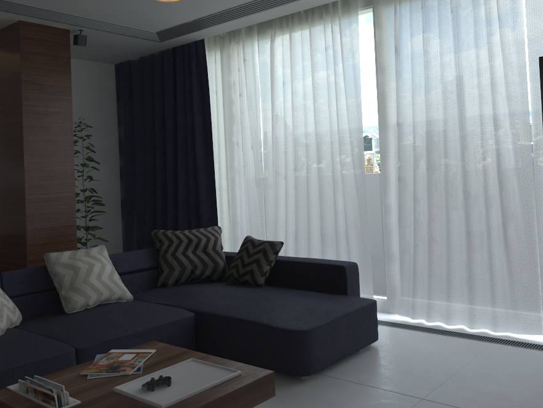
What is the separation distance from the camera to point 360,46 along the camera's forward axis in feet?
14.7

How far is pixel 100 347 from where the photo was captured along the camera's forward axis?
3.04 m

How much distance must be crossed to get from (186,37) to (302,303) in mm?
3055

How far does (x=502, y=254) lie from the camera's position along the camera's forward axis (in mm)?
3728

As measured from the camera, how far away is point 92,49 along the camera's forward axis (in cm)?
566

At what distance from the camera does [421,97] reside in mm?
4035

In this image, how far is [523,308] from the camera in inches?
144

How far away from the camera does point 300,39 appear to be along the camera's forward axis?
4774 millimetres

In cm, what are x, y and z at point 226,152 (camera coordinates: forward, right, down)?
(537, -44, -51)

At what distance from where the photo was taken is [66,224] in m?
4.89

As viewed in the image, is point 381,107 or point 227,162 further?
point 227,162

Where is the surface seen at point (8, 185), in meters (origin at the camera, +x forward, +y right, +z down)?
(4.80, -2.30, -0.17)

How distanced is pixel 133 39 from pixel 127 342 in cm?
326

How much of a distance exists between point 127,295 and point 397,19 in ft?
9.26

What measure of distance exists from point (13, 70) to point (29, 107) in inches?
14.3

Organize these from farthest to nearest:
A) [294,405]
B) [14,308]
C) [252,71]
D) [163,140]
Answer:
[163,140] → [252,71] → [14,308] → [294,405]

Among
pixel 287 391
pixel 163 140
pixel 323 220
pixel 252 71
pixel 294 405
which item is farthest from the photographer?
pixel 163 140

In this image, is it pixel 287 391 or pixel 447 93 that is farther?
pixel 447 93

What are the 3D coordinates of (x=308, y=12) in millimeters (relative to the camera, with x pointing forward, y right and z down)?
(4687, 323, -1687)

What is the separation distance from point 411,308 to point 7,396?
9.45 feet

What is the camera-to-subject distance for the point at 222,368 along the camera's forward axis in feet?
7.73

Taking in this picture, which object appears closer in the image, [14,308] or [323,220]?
[14,308]

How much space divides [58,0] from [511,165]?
11.5ft
